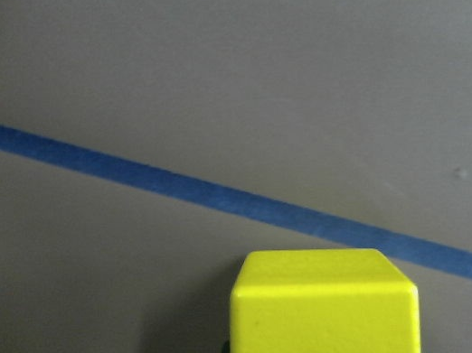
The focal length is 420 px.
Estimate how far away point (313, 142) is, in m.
0.162
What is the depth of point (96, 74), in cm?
16.8
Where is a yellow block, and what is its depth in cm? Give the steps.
Position in the image: (319, 301)
Edges: (231, 301), (417, 301)
Span in pixels = 417 - 231 = 186 px
True span ≈ 5.0 cm
Depth = focal length × true span / span in pixels = 420 × 5.0 / 186 = 11.3 cm
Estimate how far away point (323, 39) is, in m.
0.164
